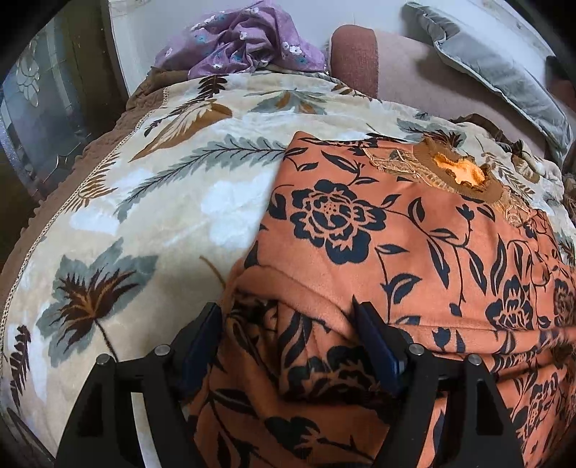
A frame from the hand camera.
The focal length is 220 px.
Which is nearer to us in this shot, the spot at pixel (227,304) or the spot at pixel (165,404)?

the spot at pixel (165,404)

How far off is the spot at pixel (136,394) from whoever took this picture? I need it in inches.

3.5 inches

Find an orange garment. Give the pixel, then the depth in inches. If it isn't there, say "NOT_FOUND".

(414,252), 5.3 inches

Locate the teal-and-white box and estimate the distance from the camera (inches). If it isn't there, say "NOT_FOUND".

NOT_FOUND

